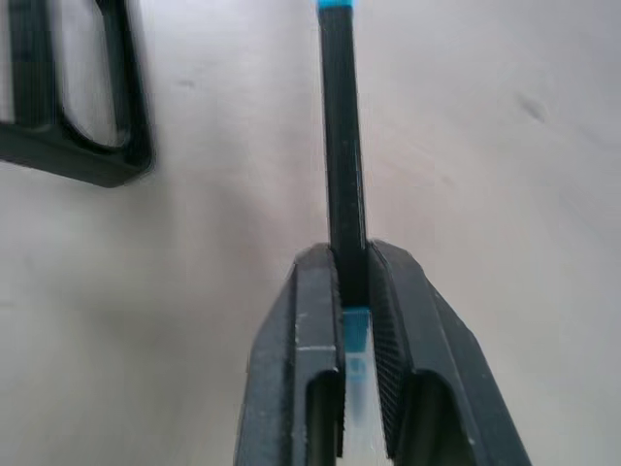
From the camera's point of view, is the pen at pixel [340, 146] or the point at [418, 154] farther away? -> Looks like the point at [418, 154].
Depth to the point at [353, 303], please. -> The point at [353, 303] sits about 0.090 m away.
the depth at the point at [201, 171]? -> Approximately 0.130 m.
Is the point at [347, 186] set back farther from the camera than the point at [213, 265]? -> No.
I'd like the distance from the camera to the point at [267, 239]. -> Roughly 0.125 m.
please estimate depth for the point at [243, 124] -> The point at [243, 124] sits about 0.136 m away.
